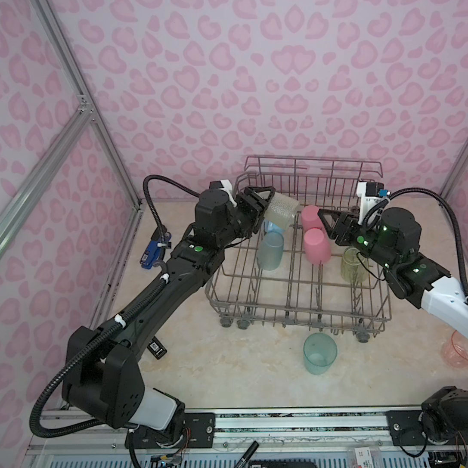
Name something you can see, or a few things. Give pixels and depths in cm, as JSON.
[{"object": "black stapler", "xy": [156, 347], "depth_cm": 84.3}]
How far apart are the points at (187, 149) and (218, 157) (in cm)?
10.8
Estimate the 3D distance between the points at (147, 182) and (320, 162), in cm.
65.9
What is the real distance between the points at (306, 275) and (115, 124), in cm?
77.1
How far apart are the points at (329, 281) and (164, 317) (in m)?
0.603
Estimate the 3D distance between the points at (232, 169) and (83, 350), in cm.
84.7
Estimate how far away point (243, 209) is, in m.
0.697
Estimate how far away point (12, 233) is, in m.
0.651
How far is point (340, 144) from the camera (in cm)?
109.4
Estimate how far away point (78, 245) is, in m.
0.933
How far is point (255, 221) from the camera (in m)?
0.697
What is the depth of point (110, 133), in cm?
103.9
